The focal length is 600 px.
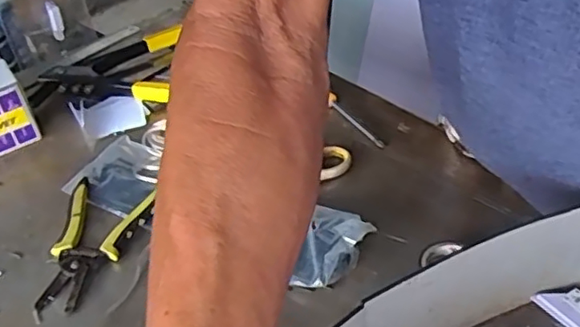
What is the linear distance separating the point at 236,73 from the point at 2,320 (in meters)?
0.39

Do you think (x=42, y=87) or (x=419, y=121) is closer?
(x=419, y=121)

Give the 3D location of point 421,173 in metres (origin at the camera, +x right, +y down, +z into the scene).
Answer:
(0.139, 0.010, 0.636)

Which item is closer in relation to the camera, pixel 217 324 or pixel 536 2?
pixel 217 324

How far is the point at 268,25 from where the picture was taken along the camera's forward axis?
29.5 centimetres

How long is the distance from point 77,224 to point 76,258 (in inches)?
1.77

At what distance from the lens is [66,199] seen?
0.67m

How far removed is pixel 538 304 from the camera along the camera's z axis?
0.39 metres

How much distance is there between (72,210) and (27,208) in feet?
0.23

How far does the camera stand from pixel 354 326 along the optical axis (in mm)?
319

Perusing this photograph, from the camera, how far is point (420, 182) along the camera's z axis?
2.047 ft

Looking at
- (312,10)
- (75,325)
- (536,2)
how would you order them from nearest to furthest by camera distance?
1. (536,2)
2. (312,10)
3. (75,325)

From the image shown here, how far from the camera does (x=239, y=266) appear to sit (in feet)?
0.81

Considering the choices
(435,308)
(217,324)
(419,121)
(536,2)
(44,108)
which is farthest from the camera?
(44,108)

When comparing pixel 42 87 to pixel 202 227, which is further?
pixel 42 87

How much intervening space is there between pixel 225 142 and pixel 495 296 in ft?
0.71

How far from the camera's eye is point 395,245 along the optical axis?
0.55m

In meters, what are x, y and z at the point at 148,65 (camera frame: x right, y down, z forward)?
(-0.204, -0.141, 0.869)

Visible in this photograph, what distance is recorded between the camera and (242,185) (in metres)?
0.26

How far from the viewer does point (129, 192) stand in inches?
25.31

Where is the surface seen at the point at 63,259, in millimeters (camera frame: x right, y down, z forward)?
(-216, 91, 575)

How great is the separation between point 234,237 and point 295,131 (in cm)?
6.1

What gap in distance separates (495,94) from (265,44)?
13.7 cm
